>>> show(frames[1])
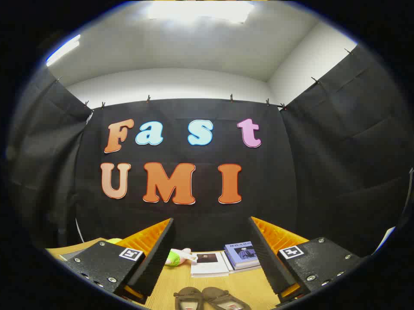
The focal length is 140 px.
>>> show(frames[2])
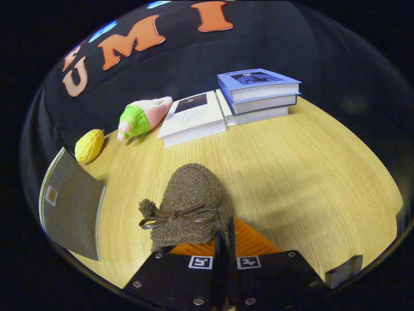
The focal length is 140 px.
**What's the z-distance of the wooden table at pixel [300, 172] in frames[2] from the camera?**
Looks like 18.9 cm.

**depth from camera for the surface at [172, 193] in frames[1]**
Estimated at 88.5 cm.

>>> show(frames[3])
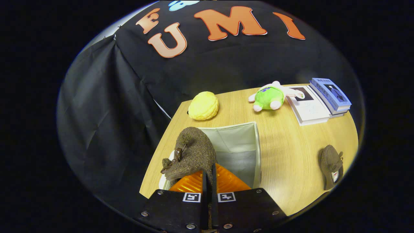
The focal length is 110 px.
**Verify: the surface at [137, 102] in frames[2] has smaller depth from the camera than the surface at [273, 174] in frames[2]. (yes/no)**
No.

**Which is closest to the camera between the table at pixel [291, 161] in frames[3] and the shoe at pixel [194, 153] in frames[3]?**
The shoe, by the look of it.

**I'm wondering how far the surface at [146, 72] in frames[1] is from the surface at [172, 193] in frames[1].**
~212.5 cm

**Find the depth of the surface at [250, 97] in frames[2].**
About 25.7 cm.

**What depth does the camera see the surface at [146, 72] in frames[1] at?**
171.8 cm or so.

